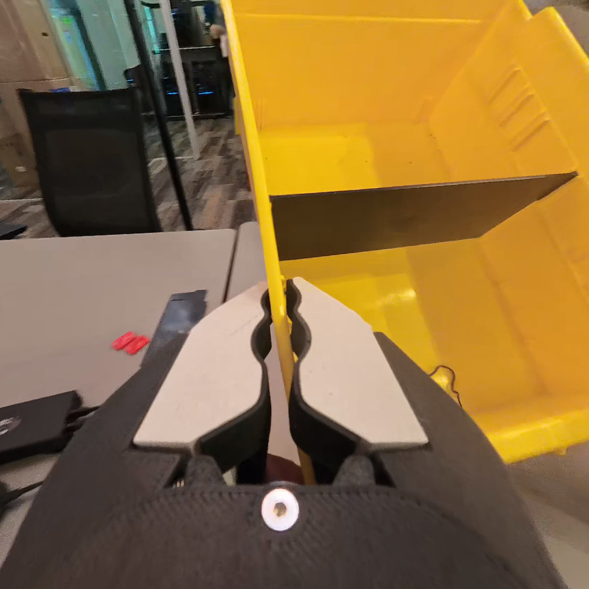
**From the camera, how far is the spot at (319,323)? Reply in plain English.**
It's about 98 mm away.

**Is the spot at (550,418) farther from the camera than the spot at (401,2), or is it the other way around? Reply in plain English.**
My answer is the spot at (401,2).

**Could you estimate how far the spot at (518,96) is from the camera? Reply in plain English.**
223 mm, roughly.

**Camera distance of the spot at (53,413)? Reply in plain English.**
Roughly 363 mm.

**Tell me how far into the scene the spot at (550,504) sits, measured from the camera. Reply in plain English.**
Depth: 298 mm.

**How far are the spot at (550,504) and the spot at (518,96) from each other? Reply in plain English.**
Best guess: 372 mm.

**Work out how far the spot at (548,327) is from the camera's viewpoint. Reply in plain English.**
Around 213 mm.

